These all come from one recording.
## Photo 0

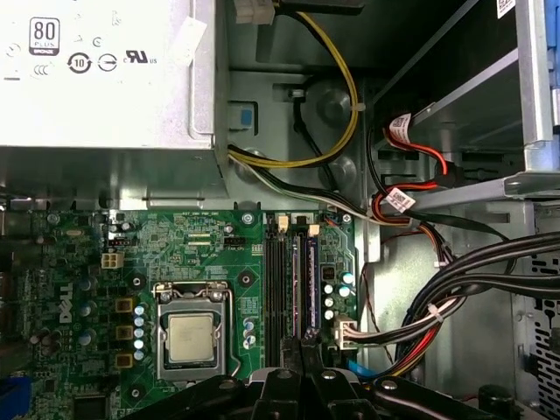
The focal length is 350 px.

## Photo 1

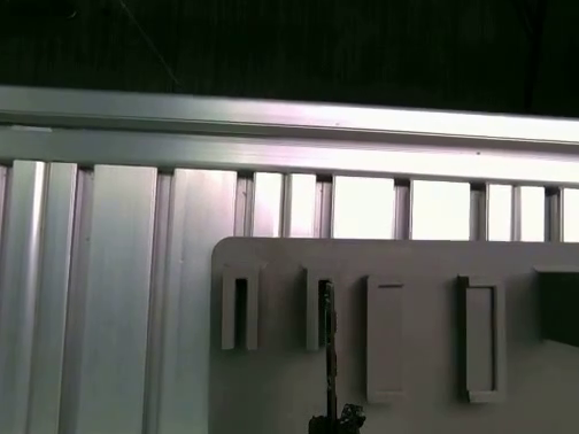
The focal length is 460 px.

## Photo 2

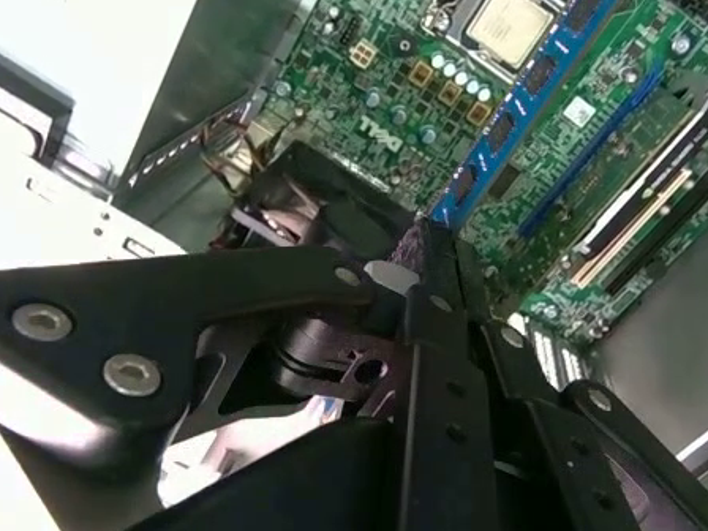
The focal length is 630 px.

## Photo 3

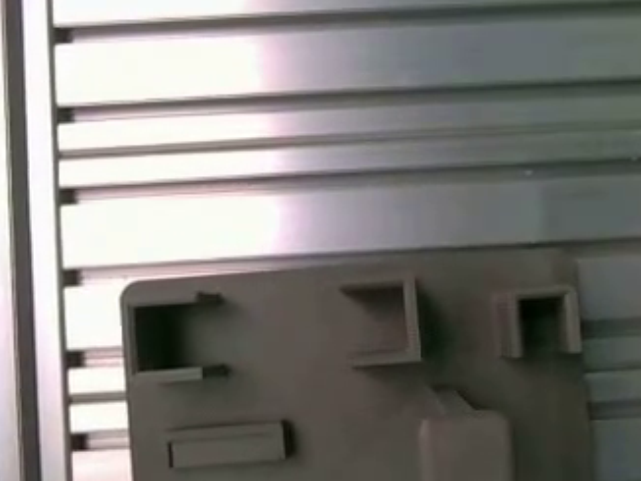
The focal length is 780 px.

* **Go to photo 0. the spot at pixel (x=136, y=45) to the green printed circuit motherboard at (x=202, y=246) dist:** 158 millimeters.
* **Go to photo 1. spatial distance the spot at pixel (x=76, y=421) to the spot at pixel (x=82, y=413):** 5 millimeters.
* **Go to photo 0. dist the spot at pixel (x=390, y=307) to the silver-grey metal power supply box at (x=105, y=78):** 250 millimeters.
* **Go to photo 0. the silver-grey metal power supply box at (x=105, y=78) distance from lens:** 106 millimeters.
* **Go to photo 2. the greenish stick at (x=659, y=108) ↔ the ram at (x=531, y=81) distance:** 144 millimeters.
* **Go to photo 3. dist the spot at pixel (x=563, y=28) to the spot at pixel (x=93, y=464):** 314 millimeters.
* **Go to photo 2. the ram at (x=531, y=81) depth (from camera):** 170 millimeters.
